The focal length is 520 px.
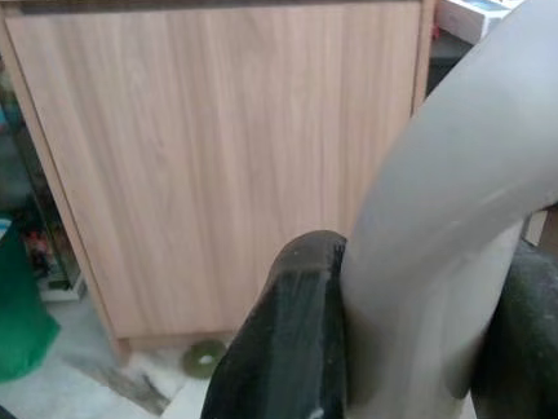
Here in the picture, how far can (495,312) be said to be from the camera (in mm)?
67

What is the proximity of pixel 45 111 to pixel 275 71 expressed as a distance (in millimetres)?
330

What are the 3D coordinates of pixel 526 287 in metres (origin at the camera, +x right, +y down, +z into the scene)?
(0.032, 0.010, 0.066)

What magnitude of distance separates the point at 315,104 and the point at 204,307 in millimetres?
446

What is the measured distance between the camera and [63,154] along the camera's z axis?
0.808 meters

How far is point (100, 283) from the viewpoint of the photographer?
3.121ft

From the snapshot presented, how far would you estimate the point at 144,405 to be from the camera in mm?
996

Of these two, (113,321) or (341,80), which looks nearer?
(341,80)

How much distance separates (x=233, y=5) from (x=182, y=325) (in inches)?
23.45

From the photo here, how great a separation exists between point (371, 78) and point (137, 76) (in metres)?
0.324

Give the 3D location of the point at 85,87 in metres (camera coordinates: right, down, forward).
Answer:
(-0.264, -0.167, 0.748)

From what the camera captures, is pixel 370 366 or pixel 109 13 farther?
pixel 109 13

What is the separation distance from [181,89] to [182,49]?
5.6 centimetres

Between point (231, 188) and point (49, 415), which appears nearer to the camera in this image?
point (231, 188)

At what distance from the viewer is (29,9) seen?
695mm

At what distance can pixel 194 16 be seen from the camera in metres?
0.693

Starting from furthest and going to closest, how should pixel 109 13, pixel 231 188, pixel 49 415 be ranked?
pixel 49 415, pixel 231 188, pixel 109 13

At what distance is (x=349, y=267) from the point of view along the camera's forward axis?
0.226 ft

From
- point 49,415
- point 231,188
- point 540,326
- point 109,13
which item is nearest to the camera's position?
point 540,326

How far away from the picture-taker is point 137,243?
2.958ft

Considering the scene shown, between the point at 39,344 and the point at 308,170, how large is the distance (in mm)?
689

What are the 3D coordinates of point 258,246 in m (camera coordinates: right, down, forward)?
(-0.033, 0.064, 0.909)

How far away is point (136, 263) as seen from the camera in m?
0.925
